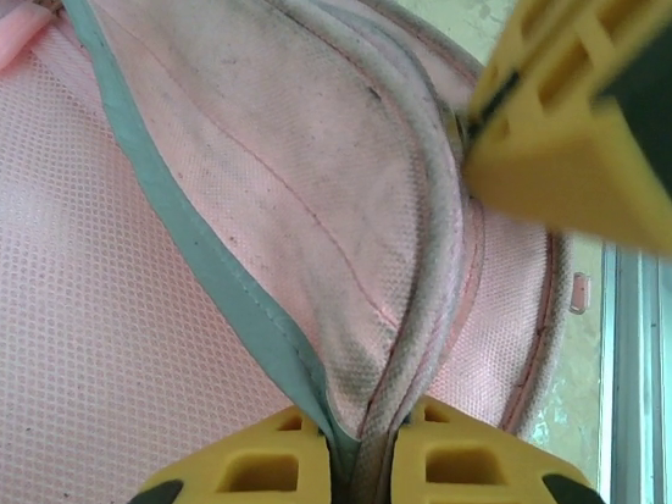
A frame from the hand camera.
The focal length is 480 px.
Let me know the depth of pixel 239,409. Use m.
Close to 0.135 m.
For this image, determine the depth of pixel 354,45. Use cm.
It's roughly 11.3 cm from the lens.
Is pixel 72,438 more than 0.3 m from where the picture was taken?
No.
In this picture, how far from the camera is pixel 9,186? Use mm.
Depth: 145 mm.
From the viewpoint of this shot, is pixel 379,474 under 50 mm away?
No.
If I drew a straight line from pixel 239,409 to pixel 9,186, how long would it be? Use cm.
I'd say 9.6 cm.
